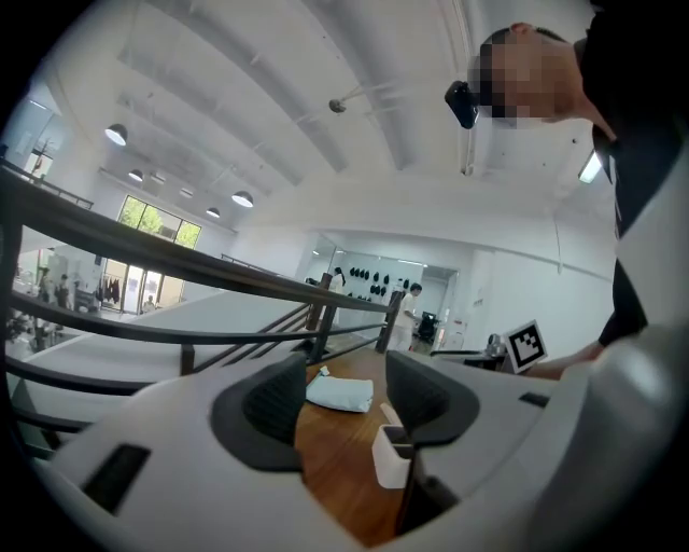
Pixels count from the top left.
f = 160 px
pixel (247, 166) depth from viewpoint: 3.64 m
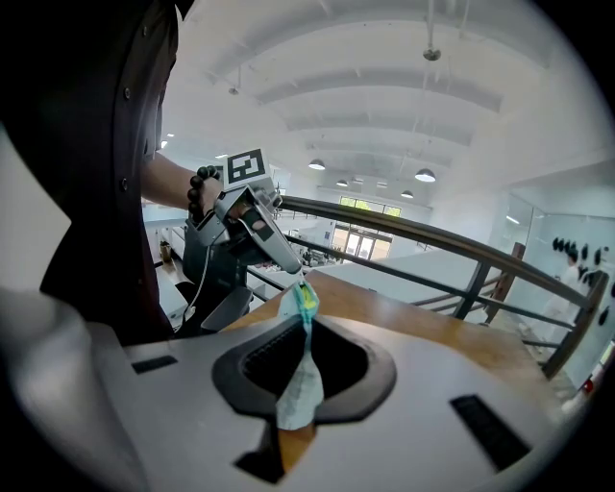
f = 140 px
pixel (362, 116) depth from viewpoint: 3.01 m
